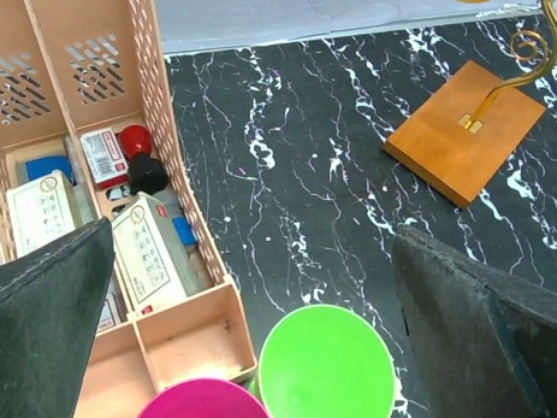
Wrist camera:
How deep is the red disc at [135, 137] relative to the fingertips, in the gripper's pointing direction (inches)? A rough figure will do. Close to 11 in.
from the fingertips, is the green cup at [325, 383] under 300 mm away Yes.
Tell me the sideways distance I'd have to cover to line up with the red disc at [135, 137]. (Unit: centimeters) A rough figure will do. From here, 13 cm to the left.
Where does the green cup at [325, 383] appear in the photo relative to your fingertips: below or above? In the photo, the green cup at [325, 383] is below the fingertips.
